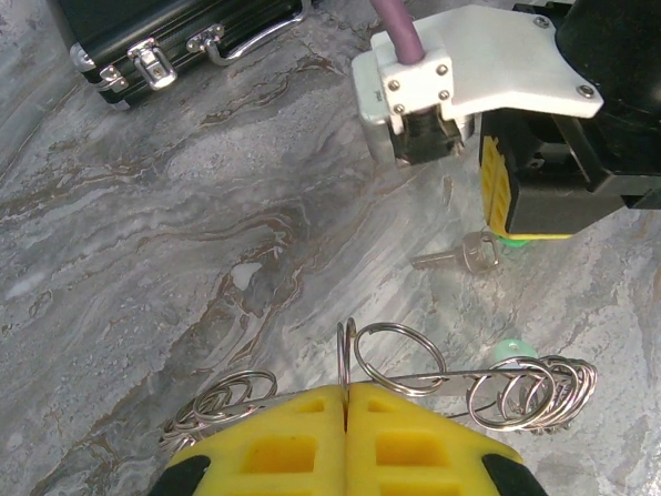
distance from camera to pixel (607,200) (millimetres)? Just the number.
184

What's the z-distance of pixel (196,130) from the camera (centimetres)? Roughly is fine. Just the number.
37

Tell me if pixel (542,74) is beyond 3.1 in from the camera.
Yes.

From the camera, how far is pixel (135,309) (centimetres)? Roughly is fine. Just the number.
30

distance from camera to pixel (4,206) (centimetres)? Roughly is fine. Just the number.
38

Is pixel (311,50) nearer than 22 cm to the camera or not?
No.

